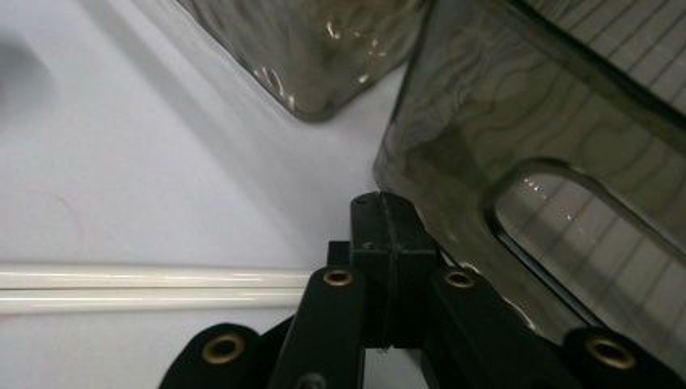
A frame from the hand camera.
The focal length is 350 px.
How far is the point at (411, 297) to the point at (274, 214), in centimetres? I'd say 5.7 cm.
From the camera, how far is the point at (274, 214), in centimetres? I'd say 11.3 cm.
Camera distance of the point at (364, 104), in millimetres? It's roughly 133 mm from the lens.
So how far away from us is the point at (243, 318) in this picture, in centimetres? I'd estimate 10.0 cm.
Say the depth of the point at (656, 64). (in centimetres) That's 15.4 cm.
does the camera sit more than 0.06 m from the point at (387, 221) yep
